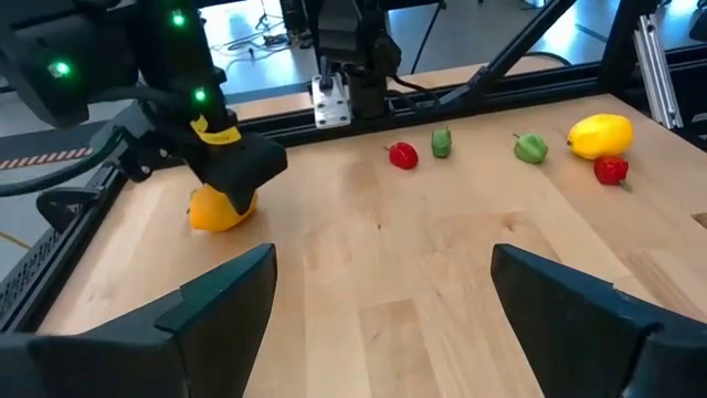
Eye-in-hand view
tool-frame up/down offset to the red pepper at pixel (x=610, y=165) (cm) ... 3.6 down
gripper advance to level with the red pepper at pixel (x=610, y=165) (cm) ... 27.2
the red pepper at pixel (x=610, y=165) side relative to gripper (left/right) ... right
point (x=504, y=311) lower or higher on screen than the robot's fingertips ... lower
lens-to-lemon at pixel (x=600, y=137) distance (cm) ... 39.0
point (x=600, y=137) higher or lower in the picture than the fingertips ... higher
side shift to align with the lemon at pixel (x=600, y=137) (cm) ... 25.7 to the right
